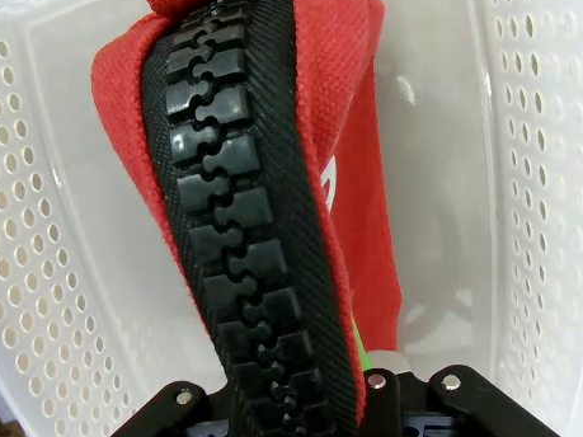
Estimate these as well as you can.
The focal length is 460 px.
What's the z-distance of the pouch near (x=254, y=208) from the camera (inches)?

Roughly 2.5 inches

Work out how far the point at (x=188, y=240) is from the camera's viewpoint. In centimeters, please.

Roughly 6.7 centimeters

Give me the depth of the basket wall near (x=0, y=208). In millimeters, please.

Roughly 152 millimeters

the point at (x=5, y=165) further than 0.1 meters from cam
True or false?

True

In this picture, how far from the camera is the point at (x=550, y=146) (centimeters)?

Roughly 12.6 centimeters

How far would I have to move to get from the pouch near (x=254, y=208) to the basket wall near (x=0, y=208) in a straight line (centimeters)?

Roughly 13.8 centimeters

